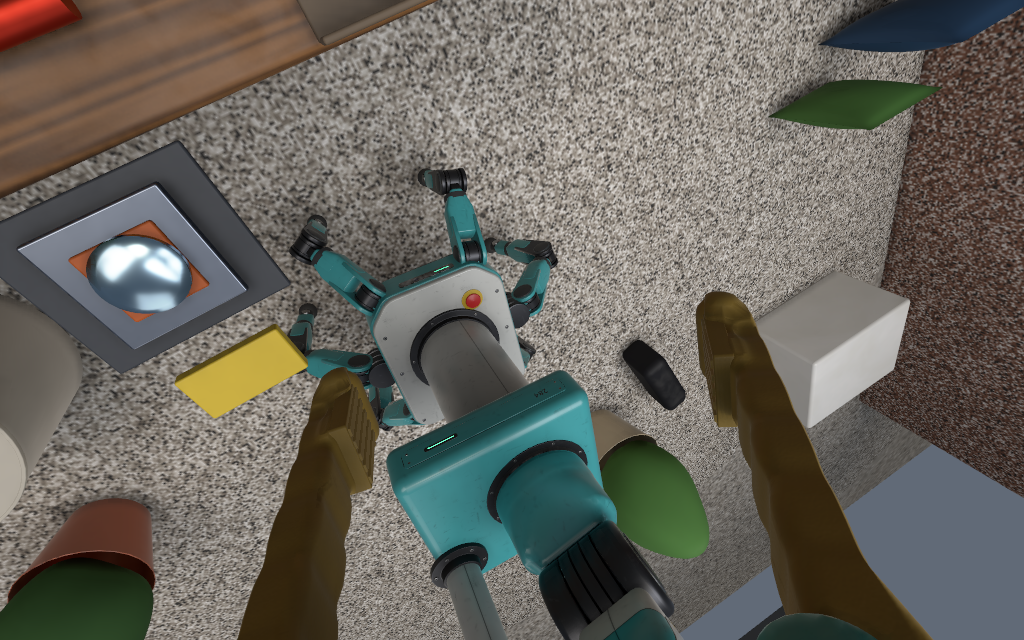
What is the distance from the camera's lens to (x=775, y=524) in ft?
0.272

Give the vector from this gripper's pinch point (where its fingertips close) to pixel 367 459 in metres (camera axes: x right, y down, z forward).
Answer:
(-0.054, 0.028, -0.024)

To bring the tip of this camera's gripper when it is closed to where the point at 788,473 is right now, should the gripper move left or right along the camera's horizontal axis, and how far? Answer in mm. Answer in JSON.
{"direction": "right", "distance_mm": 48}

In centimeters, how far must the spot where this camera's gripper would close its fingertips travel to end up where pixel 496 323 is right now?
86.6

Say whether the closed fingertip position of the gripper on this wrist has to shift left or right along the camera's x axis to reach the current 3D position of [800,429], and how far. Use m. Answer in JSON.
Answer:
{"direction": "right", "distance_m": 0.056}

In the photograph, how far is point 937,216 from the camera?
2.059 metres

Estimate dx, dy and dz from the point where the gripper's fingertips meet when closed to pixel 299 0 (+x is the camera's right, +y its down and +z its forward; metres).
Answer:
(-0.140, -0.220, 0.113)

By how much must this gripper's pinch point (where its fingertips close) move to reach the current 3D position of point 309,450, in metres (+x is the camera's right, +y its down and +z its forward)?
(-0.067, 0.021, -0.039)

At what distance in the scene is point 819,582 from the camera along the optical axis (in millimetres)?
69

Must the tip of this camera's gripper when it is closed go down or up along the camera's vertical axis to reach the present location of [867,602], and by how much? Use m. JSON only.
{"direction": "down", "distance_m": 0.022}

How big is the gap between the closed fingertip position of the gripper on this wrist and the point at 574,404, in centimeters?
47.7

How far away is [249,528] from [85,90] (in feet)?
5.370

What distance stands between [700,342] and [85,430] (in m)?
1.576

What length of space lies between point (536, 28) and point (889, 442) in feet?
14.039

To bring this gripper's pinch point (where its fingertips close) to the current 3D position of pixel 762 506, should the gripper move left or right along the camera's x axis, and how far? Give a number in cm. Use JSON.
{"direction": "right", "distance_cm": 4.8}

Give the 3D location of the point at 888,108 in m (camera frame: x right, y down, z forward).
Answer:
(1.123, -0.631, 1.366)

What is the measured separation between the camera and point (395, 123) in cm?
114.7

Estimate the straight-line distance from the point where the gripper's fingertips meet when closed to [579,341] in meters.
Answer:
1.604

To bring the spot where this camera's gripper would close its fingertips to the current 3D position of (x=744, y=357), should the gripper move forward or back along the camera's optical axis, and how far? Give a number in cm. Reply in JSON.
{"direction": "back", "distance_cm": 4.8}

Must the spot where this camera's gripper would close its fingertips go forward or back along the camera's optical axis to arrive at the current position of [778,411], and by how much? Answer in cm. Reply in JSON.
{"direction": "back", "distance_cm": 6.9}
